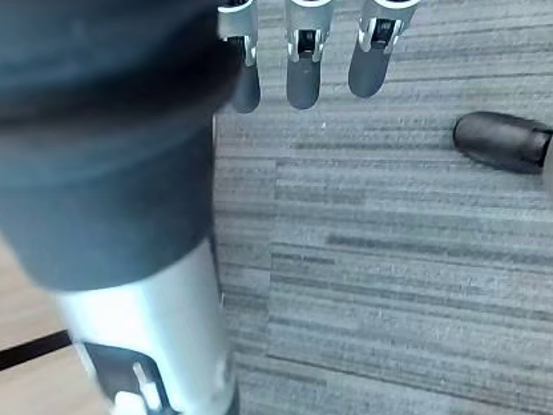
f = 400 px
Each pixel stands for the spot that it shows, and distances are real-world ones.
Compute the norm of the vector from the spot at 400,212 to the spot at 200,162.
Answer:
Approximately 53.4cm
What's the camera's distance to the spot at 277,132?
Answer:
Approximately 62.7cm
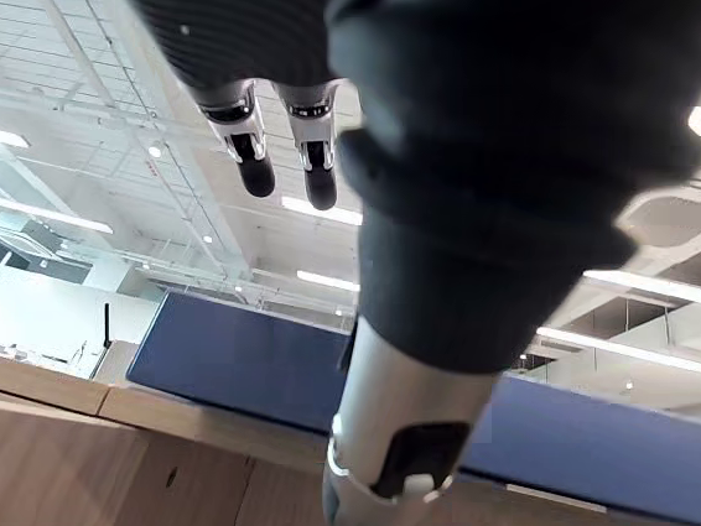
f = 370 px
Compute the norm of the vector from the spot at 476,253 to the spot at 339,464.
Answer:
Approximately 8.8cm
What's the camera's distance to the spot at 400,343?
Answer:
Approximately 8.5cm
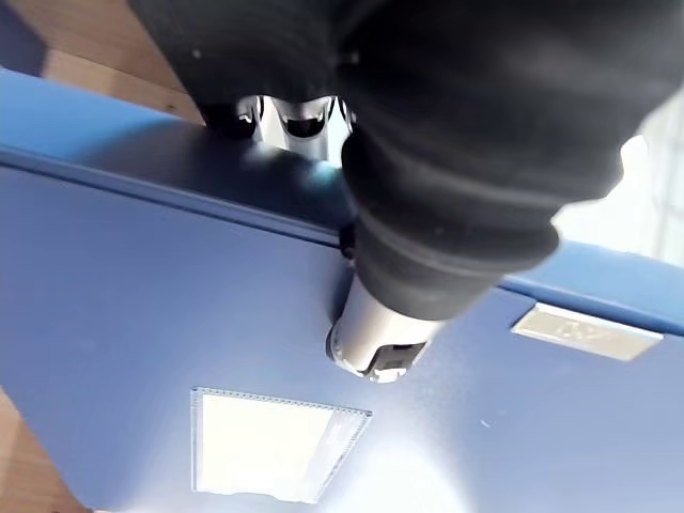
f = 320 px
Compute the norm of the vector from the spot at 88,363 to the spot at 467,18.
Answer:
Approximately 15.2cm
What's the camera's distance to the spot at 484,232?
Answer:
Approximately 5.3cm
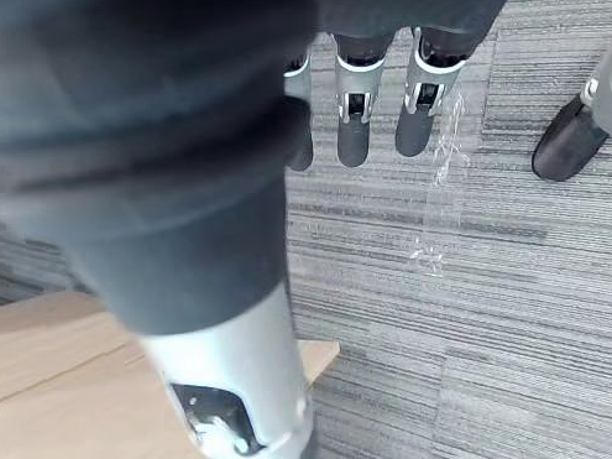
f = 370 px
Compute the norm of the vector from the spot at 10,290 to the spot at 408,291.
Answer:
Approximately 119.4cm
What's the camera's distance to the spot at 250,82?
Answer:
Approximately 5.0cm
